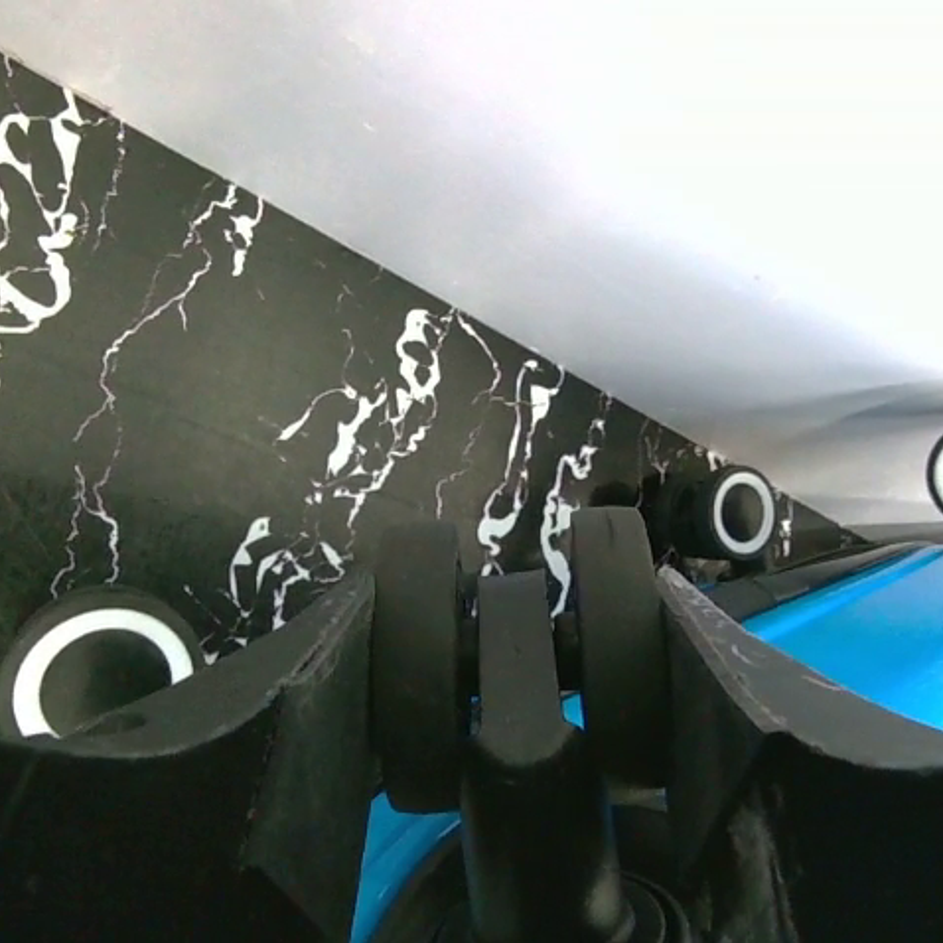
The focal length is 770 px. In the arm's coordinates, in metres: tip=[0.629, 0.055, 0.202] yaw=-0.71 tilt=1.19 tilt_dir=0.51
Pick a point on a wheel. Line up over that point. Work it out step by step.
Wheel: at (616, 632)
Where the gripper would land: (517, 580)
Gap right in the image ≈ -0.006 m, after correcting for the viewing angle (in raw pixels, the point is right of the landing spot)
Gap up in the image ≈ -0.009 m
Image right, in the arm's axes = (cos(yaw), sin(yaw)) = (cos(-0.71), sin(-0.71)) = (0.758, -0.652)
Image up, in the arm's axes = (-sin(yaw), cos(yaw)) = (0.652, 0.758)
Move = gap right × image right + gap up × image up = -0.006 × (0.758, -0.652) + (-0.009) × (0.652, 0.758) = (-0.010, -0.003) m
Target = tip + move = (0.629, 0.055) + (-0.010, -0.003) = (0.619, 0.052) m
Distance to move = √((-0.010)² + (-0.003)²) = 0.010 m
Lined up already (within 0.02 m)? 0.010 < 0.02, so yes
